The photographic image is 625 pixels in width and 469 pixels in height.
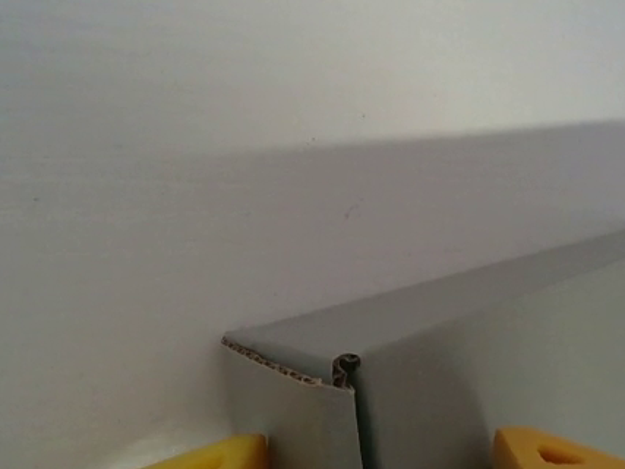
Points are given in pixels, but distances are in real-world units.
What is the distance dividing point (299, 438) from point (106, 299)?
4.1 centimetres

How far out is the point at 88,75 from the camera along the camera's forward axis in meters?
0.10

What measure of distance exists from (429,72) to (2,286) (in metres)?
0.10

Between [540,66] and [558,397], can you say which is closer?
[558,397]

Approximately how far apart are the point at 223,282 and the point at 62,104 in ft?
0.13

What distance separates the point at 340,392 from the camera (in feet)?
0.24

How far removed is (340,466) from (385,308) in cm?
3.7

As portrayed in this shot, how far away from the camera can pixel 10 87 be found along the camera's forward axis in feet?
0.30

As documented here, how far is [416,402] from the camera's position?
78mm

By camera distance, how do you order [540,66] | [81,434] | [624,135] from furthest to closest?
[624,135] > [540,66] > [81,434]

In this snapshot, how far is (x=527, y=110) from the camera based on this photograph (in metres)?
0.15

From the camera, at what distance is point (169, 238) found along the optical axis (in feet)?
0.34

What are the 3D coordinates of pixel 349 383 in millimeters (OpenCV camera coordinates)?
(5, 19, 74)

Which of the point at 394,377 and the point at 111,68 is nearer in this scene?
the point at 394,377

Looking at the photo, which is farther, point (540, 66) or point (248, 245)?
point (540, 66)

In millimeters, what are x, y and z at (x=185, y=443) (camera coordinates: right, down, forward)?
(-23, 37, 104)

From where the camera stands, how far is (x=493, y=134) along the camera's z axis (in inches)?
5.61

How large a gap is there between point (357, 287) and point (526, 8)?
89 millimetres

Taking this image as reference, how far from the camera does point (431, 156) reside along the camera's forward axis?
13.2 centimetres

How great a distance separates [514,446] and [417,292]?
0.04 m

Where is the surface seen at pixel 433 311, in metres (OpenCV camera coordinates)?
(0.020, 0.013, 0.092)

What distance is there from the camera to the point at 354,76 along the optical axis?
12.1cm

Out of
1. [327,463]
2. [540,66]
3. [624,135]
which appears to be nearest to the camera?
[327,463]
